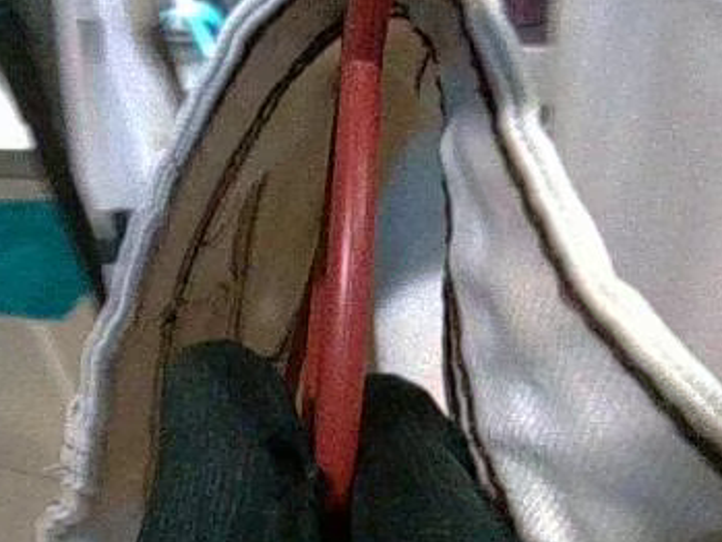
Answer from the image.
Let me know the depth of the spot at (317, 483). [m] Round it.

0.07 meters

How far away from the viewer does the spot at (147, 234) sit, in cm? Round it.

11 centimeters

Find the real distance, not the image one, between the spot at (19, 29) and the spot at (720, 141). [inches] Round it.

14 inches

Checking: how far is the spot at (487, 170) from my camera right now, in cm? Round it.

10 centimeters

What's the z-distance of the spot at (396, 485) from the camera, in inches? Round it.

3 inches

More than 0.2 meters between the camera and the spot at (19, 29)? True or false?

true

